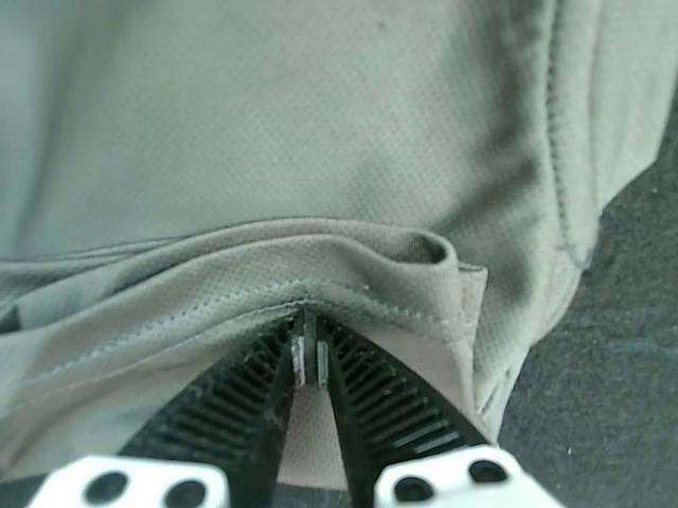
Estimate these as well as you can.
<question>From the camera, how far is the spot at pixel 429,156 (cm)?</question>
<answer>13.3 cm.</answer>
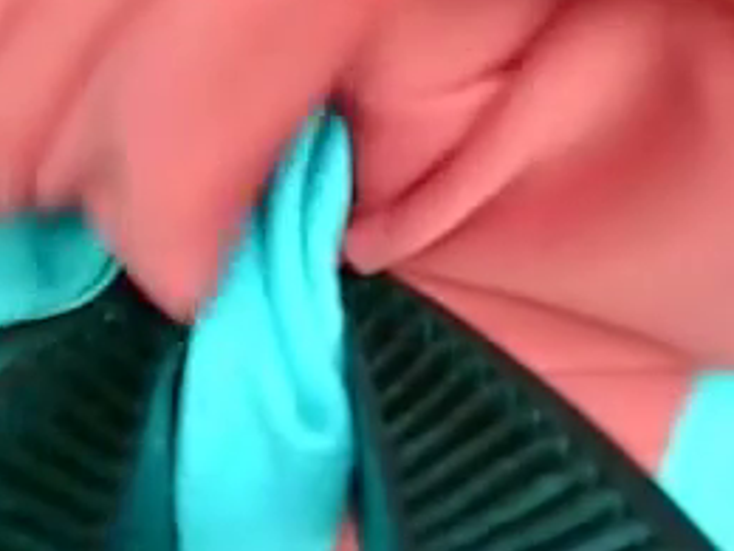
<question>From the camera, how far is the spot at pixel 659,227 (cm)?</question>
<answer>12.6 cm.</answer>
